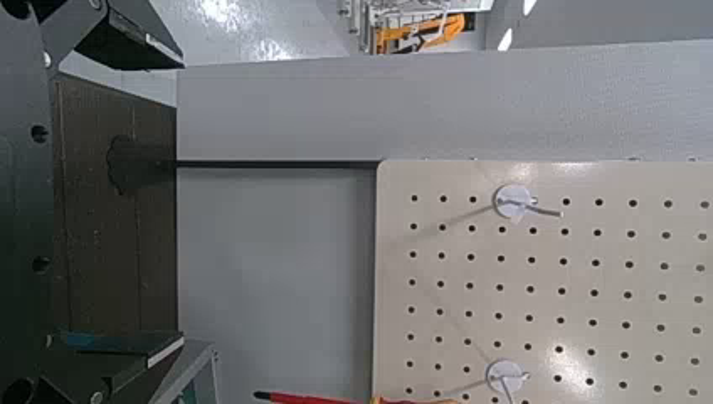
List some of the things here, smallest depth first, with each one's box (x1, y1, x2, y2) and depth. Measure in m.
1. beige pegboard: [373, 160, 713, 404]; 0.345 m
2. white round hook: [494, 185, 533, 221]; 0.354 m
3. white round hook: [486, 360, 530, 397]; 0.361 m

